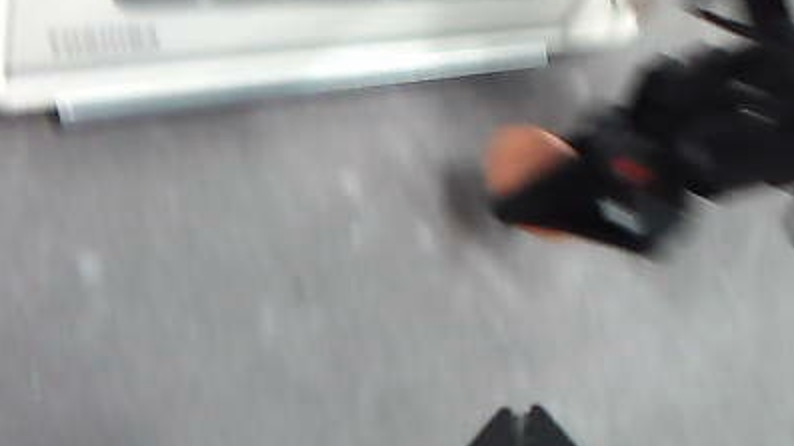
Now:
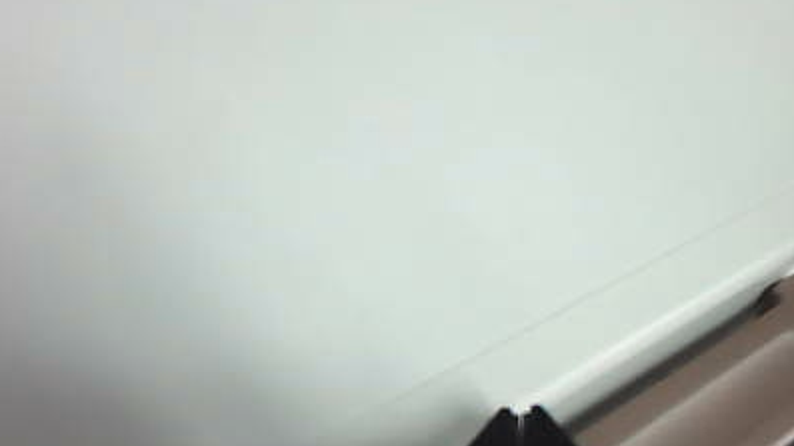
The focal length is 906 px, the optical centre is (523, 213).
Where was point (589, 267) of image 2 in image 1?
out of view
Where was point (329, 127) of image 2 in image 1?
out of view
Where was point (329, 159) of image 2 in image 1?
out of view
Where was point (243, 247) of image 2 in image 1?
out of view
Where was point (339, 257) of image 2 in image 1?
out of view
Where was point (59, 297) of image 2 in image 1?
out of view
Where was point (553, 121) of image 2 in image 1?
out of view
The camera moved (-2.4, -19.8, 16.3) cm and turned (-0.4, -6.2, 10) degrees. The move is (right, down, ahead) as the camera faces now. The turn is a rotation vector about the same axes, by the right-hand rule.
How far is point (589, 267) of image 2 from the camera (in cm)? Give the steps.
Same point in image 1: out of view, so can't triangulate
Depth ~ 17.0 cm
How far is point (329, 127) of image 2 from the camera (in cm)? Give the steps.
Same point in image 1: out of view, so can't triangulate
Depth ~ 18.3 cm
